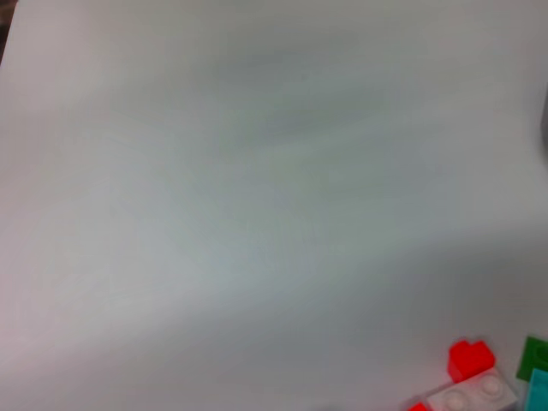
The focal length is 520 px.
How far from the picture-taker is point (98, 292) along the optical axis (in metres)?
0.29

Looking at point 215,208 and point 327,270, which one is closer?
point 327,270

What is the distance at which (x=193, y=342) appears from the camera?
0.848 ft

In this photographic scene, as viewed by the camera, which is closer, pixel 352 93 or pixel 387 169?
pixel 387 169

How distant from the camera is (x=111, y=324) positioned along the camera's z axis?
0.905 feet

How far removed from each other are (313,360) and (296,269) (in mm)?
52

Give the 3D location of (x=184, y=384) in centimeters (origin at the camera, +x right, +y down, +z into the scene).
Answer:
(-4.4, 8.3, 24.5)

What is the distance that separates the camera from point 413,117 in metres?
0.34

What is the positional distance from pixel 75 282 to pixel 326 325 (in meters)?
0.15

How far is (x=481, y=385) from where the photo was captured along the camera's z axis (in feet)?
0.69

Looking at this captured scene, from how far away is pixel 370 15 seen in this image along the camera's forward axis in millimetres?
429

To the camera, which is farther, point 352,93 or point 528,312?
point 352,93

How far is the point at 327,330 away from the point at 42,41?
43.1 centimetres

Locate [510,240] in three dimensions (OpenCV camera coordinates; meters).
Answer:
(0.116, 0.016, 0.263)

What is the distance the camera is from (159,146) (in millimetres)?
369

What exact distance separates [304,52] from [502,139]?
173 mm

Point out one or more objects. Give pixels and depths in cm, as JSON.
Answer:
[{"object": "white block", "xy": [473, 395], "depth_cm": 21.1}, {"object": "red block", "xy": [470, 358], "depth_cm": 21.4}]

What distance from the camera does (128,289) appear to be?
0.949 ft
